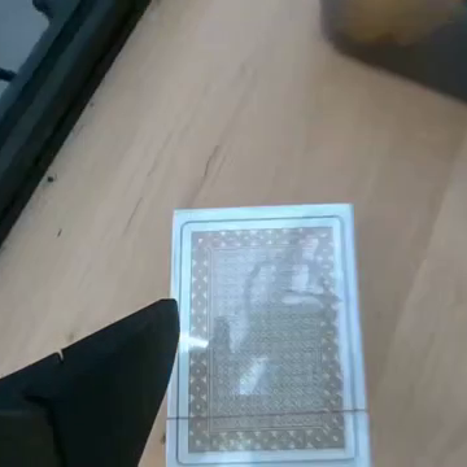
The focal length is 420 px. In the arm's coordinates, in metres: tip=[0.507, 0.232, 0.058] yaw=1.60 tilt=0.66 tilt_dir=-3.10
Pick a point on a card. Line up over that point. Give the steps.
Card: at (265, 330)
Where the gripper would land: (316, 324)
Gap right in the image ≈ -0.017 m
Gap up in the image ≈ -0.002 m
Image right, in the arm's axes = (cos(yaw), sin(yaw)) = (cos(1.60), sin(1.60)) = (-0.029, 1.000)
Image up, in the arm's axes = (-sin(yaw), cos(yaw)) = (-1.000, -0.029)
Move = gap right × image right + gap up × image up = -0.017 × (-0.029, 1.000) + (-0.002) × (-1.000, -0.029) = (0.002, -0.017) m
New position = tip + move = (0.507, 0.232) + (0.002, -0.017) = (0.509, 0.215) m
Length of the move = √(0.002² + (-0.017)²) = 0.017 m
Lined up before the move (within 0.02 m)? 0.017 < 0.02, so yes
